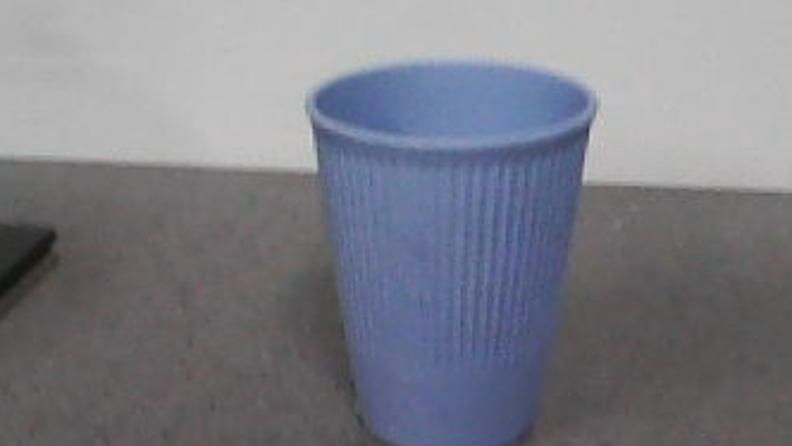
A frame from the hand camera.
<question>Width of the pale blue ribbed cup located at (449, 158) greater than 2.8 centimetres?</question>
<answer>yes</answer>
